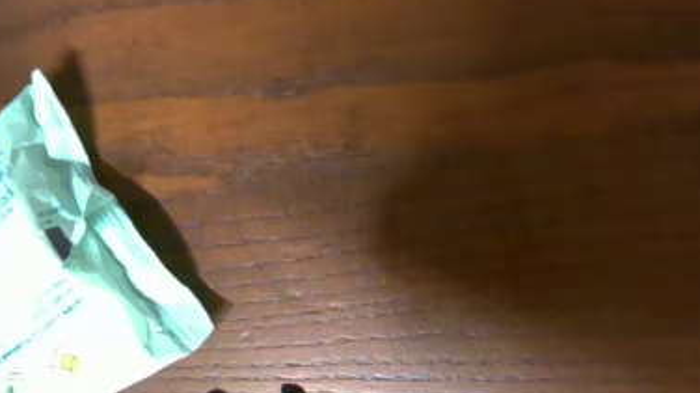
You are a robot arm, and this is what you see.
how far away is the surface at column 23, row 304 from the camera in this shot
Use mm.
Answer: 141
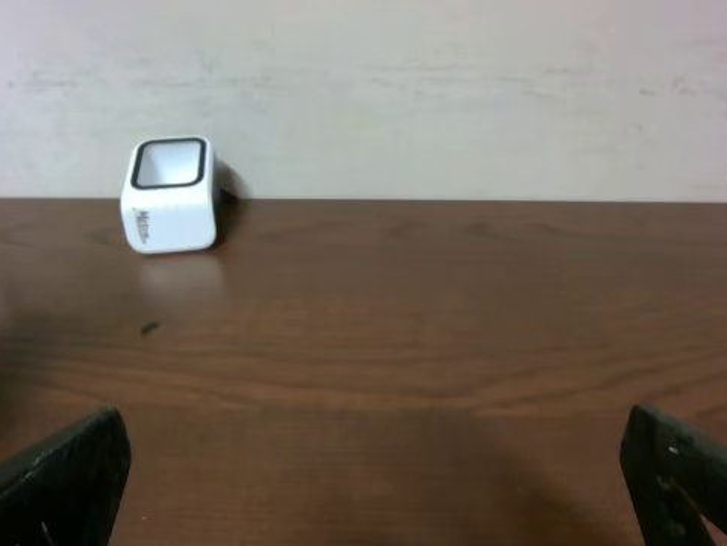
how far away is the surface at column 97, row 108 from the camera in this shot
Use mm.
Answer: 581
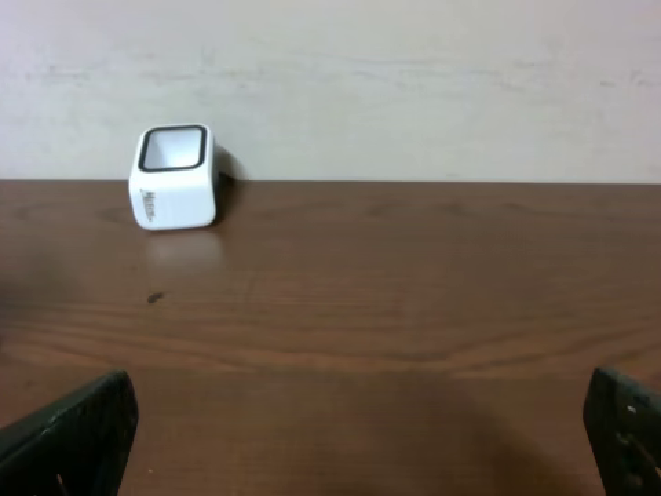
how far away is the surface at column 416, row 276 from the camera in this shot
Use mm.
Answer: 419
